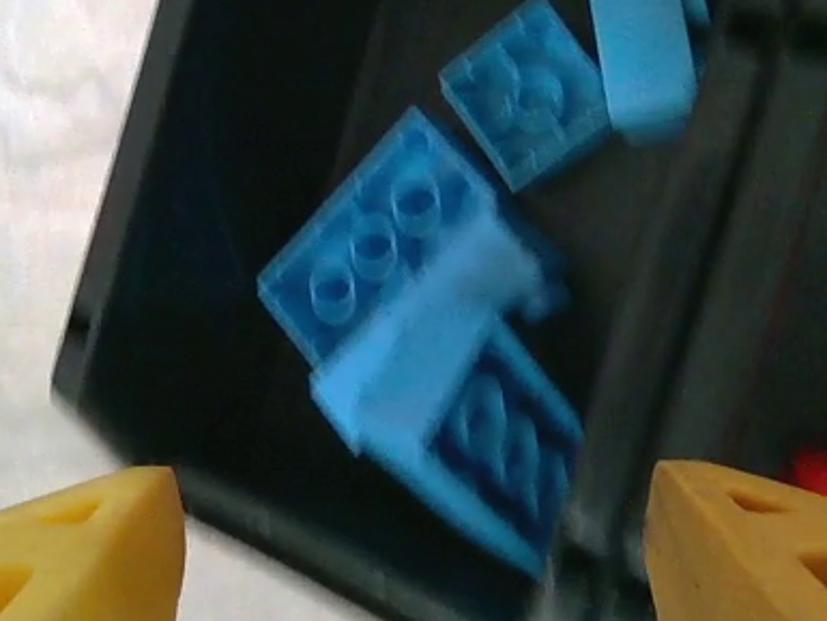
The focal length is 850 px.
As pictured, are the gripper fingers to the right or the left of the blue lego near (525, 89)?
Left
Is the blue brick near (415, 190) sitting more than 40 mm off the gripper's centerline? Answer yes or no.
No
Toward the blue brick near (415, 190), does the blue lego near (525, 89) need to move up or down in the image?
Down
